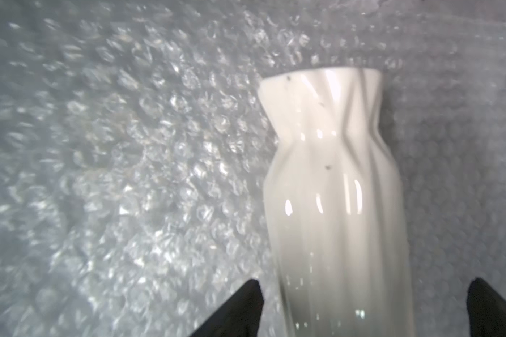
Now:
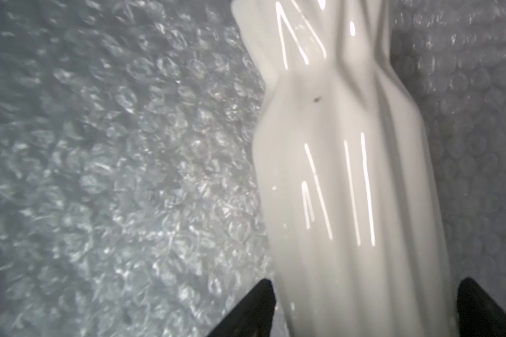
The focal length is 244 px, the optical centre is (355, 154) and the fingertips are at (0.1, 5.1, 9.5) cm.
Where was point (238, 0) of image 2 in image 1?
[267, 81]
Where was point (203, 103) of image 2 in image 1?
[210, 138]
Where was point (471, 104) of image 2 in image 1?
[431, 150]
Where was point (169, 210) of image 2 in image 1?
[172, 233]
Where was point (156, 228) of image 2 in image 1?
[158, 249]
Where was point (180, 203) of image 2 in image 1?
[183, 227]
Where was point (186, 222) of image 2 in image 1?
[188, 244]
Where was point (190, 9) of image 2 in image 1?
[205, 55]
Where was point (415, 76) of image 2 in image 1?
[391, 125]
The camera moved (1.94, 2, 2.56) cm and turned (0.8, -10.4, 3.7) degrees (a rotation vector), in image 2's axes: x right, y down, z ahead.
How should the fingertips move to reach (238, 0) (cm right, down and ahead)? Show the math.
In image 1: (267, 81)
Lens distortion: small
Corrected for the turn = (267, 81) rotated by (-0.8, 10.4, -3.7) degrees = (311, 92)
Shift in y = 92 - 0 = 92 px
Pixels from centre = 92 - 154 = -62 px
Depth = (focal length × move down - pixels from centre × move ahead) / shift = (244 × 2 - (-62) × 2.56) / 92 = (488 - (-158.72)) / 92 = 646.72 / 92 = 7.0 cm
Right of the camera ≈ -3.4 cm
Down from the camera ≈ -4.2 cm
From the fingertips = (right, down, depth) - fingertips = (-3.4, -4.2, 7.0) - (0.1, 5.1, 9.5) = (-3.5, -9.3, -2.5) cm
Would closing now pinch that exact spot? no
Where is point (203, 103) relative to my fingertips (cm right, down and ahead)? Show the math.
In image 1: (210, 138)
Lens distortion: small
Corrected for the turn = (210, 138) rotated by (-0.8, 10.4, -3.7) degrees = (264, 150)
Shift in x = 264 - 203 = 61 px
Pixels from centre = 264 - 355 = -91 px
Depth = (focal length × move right - pixels from centre × move ahead) / shift = (244 × 1.94 - (-91) × 2.56) / 61 = (473.36 - (-232.96)) / 61 = 706.32 / 61 = 11.6 cm
Right of the camera = (x - centre x) × depth / focal length = (203 - 355) × 11.6 / 244 = -7.2 cm
Down from the camera = (y - centre y) × depth / focal length = (103 - 154) × 11.6 / 244 = -2.4 cm
From the fingertips = (right, down, depth) - fingertips = (-7.2, -2.4, 11.6) - (0.1, 5.1, 9.5) = (-7.3, -7.5, 2.1) cm
Would closing now pinch that exact spot? no
